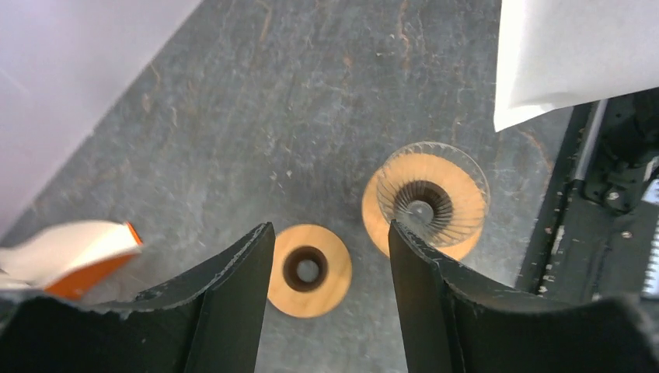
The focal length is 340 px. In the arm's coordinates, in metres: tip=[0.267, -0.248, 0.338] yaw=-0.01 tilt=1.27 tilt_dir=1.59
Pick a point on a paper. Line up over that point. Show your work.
Paper: at (577, 58)
Where the gripper would land: (354, 294)
Error right in the picture ≈ 0.122 m
Error up in the picture ≈ 0.079 m
Picture right, in the arm's axes = (cos(yaw), sin(yaw)) = (cos(-0.01), sin(-0.01)) = (1.000, -0.010)
Picture up, in the arm's axes = (-sin(yaw), cos(yaw)) = (0.010, 1.000)
Move = error right * picture right + error up * picture up = 0.122 * (1.000, -0.010) + 0.079 * (0.010, 1.000) = (0.123, 0.078) m
New position = tip + move = (0.267, -0.248) + (0.123, 0.078) = (0.390, -0.170) m
Distance to move = sqrt(0.123^2 + 0.078^2) = 0.146 m
Already lined up (within 0.02 m)? 0.146 >= 0.02, so no
